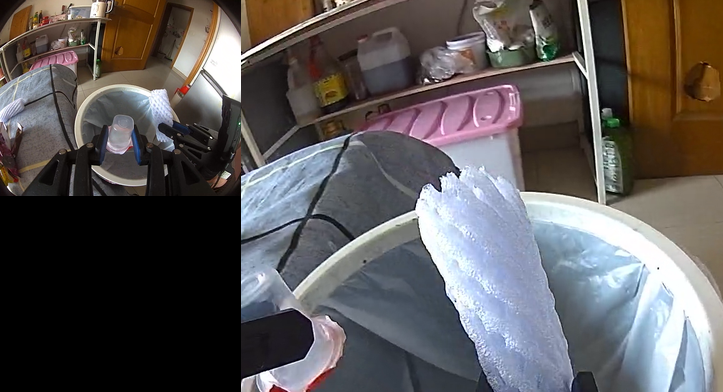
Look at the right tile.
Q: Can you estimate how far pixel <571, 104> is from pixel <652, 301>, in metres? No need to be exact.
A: 1.24m
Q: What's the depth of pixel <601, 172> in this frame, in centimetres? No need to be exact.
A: 103cm
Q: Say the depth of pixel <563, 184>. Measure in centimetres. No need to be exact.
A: 121cm
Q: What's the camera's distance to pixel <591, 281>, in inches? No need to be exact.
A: 9in
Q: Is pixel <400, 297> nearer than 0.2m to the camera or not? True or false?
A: false
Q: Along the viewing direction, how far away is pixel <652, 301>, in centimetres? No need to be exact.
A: 18cm
